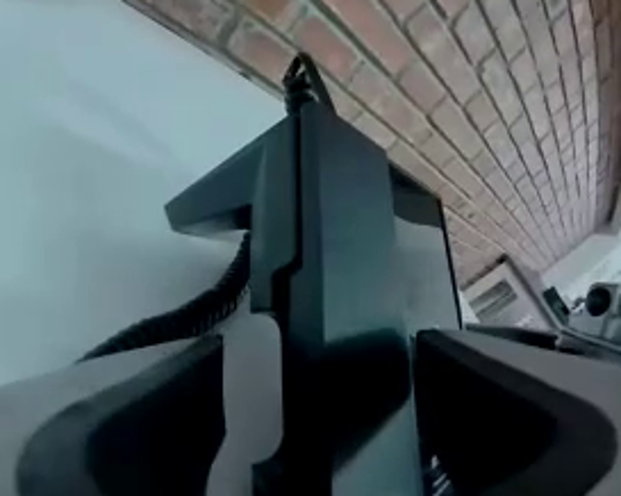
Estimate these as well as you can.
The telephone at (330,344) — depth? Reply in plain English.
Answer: From where the picture was taken, the telephone at (330,344) is about 10.5 centimeters away.
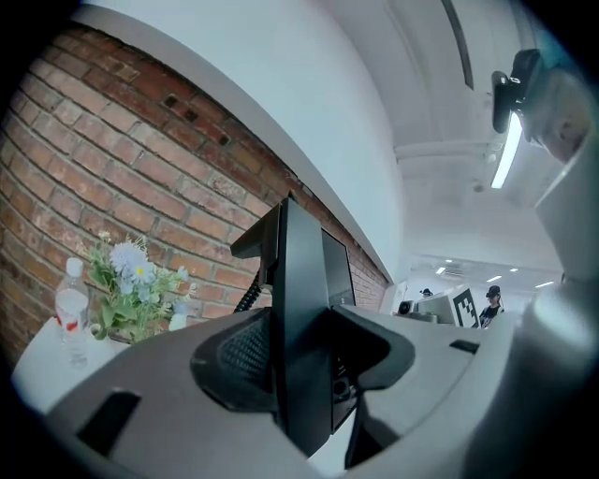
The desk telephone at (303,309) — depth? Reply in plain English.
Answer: From where the picture was taken, the desk telephone at (303,309) is about 9.4 centimeters away.
